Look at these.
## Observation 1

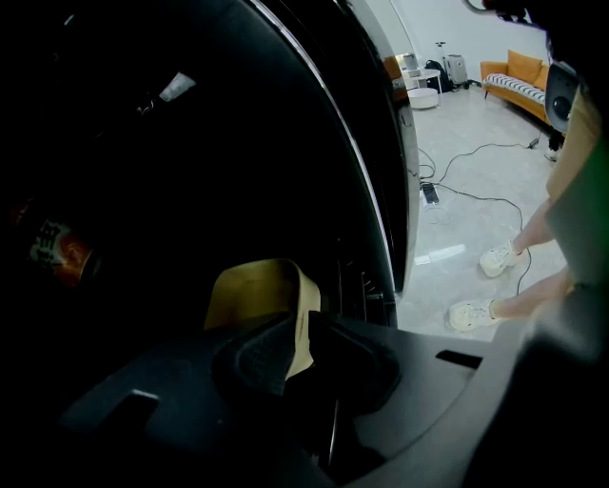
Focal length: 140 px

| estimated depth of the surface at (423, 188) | 38.5 inches. |
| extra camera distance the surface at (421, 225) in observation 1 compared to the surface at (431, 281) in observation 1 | 7.6 inches. |
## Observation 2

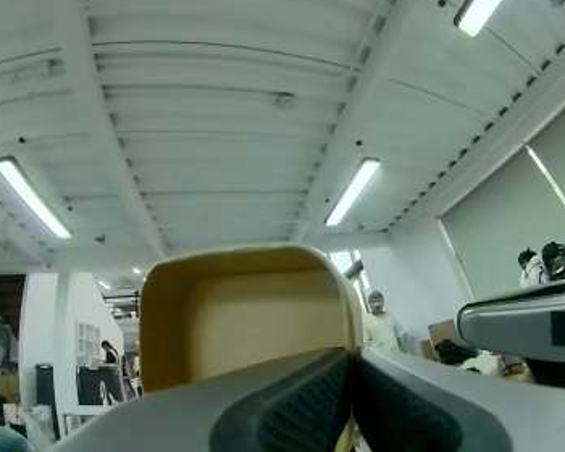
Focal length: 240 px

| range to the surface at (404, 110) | 79.4 inches. |
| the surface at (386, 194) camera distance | 131.3 inches. |
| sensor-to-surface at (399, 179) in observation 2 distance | 120.3 inches. |
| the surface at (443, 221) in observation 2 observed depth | 131.1 inches. |
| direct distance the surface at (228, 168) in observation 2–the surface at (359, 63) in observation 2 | 61.3 inches. |
